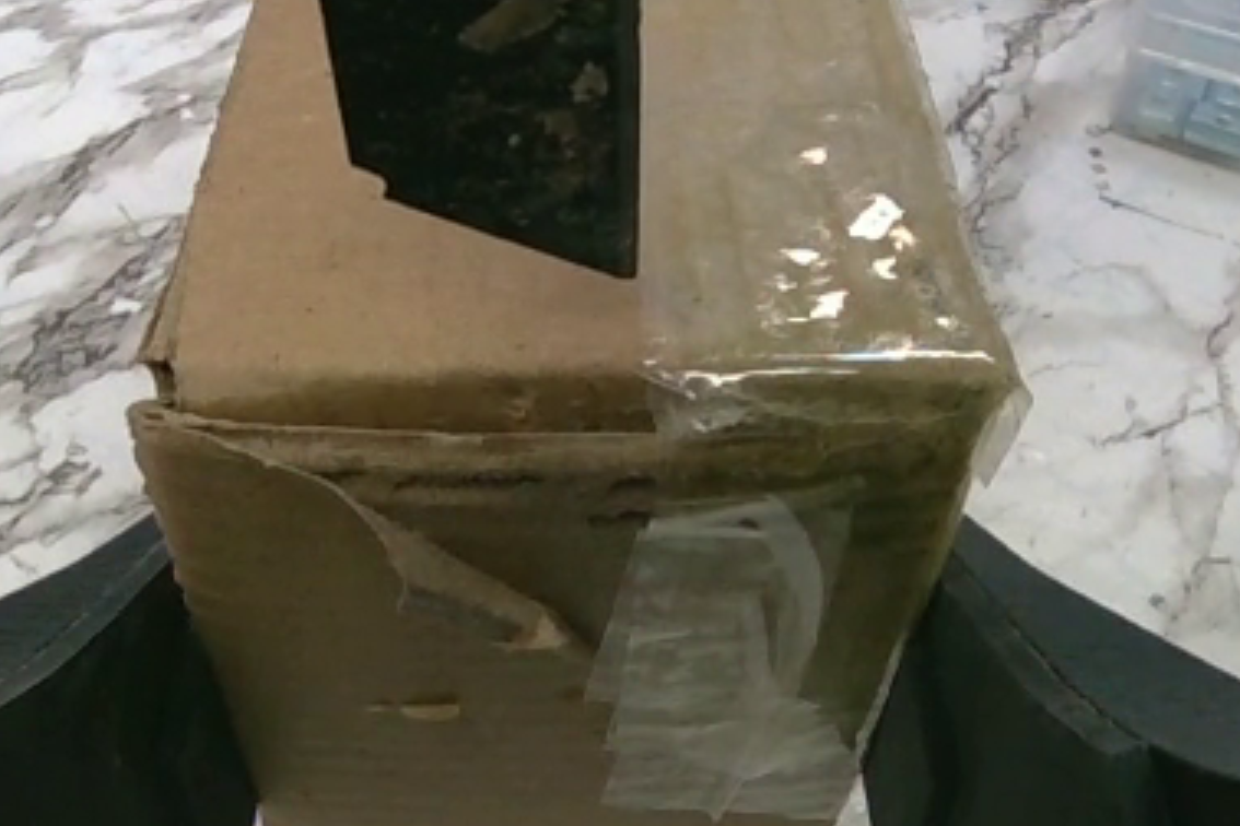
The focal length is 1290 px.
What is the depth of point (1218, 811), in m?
0.056
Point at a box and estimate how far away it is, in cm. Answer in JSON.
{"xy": [559, 555], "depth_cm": 9.5}
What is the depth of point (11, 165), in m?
0.390
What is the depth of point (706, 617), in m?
0.101
